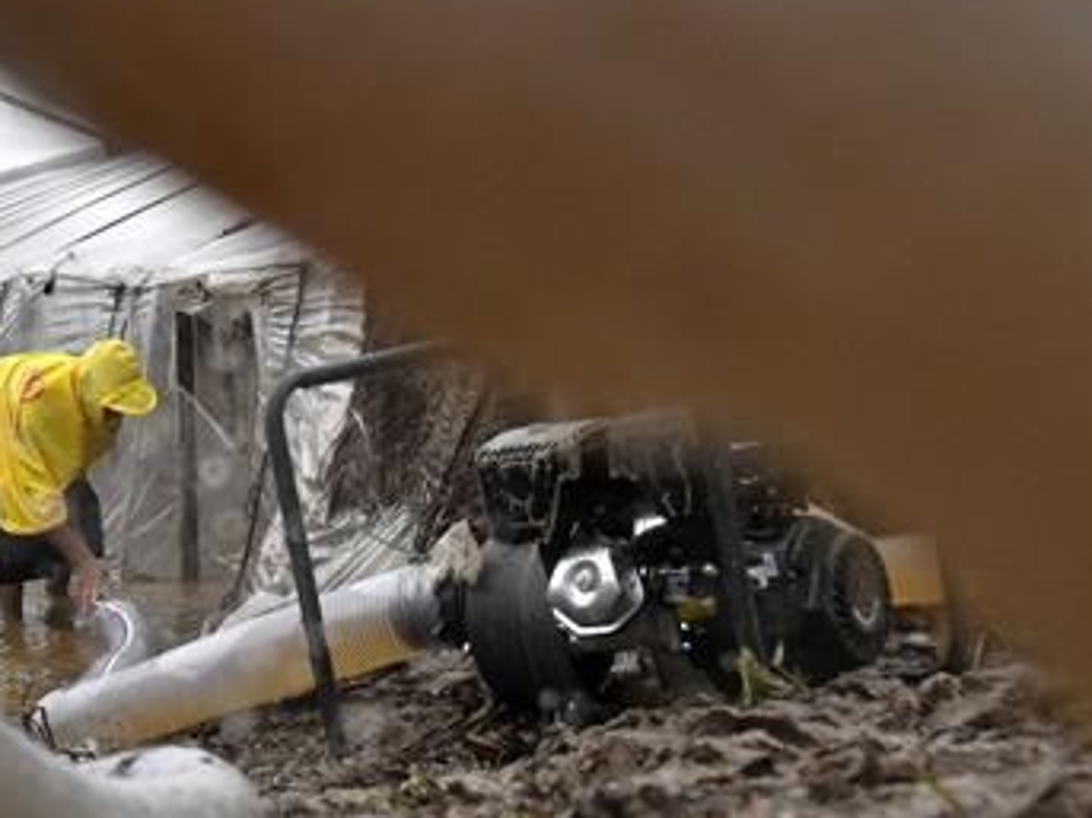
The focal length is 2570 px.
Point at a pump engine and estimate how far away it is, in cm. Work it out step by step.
Pixel: (660, 564)
Endpoints: (485, 549), (889, 587)
Size in pixels = sqrt((889 - 485)^2 + (587 - 549)^2) = 406 px
Actual size ≈ 64.8 cm
Distance from the camera = focal length * actual size / size in pixels = 2570 * 64.8 / 406 = 410.2 cm
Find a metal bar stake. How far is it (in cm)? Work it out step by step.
Pixel: (297, 510)
Endpoints: (326, 752), (329, 361)
Size in pixels = sqrt((329 - 326)^2 + (752 - 361)^2) = 391 px
Actual size ≈ 64.2 cm
Distance from the camera = focal length * actual size / size in pixels = 2570 * 64.2 / 391 = 422.0 cm
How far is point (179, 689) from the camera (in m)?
4.611
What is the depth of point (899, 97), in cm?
162.1
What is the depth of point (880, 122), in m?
1.623
